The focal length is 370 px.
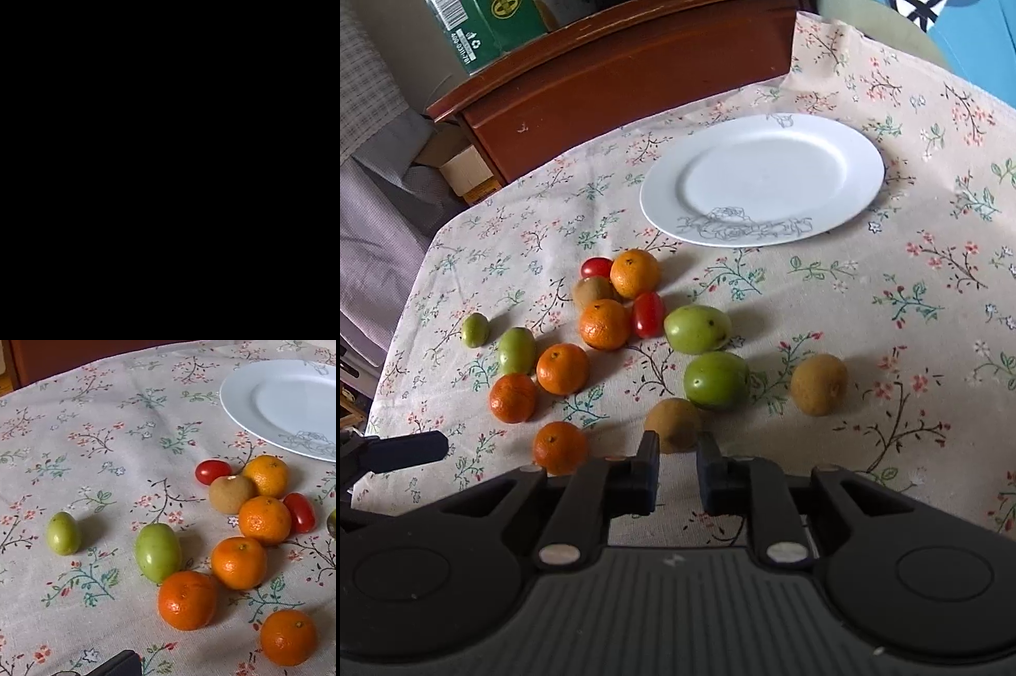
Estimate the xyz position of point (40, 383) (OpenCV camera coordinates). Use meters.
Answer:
(-0.162, -0.154, 0.417)

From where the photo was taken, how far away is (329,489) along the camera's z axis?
0.865 feet

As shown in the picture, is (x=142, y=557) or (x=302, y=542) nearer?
(x=142, y=557)

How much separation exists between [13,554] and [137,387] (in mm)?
233

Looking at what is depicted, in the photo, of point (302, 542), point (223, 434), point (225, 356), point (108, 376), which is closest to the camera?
point (302, 542)

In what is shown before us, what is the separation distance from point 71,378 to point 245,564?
33.5 centimetres

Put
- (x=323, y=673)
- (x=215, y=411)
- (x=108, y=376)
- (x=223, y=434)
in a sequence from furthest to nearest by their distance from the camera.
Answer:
(x=108, y=376) → (x=215, y=411) → (x=223, y=434) → (x=323, y=673)

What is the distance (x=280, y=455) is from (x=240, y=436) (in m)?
0.043

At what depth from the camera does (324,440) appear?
306mm

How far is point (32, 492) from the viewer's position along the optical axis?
11.46 inches

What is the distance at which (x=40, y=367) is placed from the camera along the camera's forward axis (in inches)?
16.27

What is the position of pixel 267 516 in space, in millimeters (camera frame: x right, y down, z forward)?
(61, 5, 218)

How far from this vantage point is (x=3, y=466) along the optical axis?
12.64 inches

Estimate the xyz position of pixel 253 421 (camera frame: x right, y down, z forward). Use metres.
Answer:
(0.073, -0.078, 0.316)

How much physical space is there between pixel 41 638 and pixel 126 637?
0.173 feet

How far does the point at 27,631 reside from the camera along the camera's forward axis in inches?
7.95

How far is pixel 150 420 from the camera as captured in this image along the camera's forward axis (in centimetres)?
34.3

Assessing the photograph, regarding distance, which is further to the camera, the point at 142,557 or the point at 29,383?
the point at 29,383

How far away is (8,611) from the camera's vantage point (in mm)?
210

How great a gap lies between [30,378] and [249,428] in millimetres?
285

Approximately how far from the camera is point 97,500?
0.907 ft

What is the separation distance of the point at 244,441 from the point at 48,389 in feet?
0.808

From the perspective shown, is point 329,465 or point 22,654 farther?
point 329,465
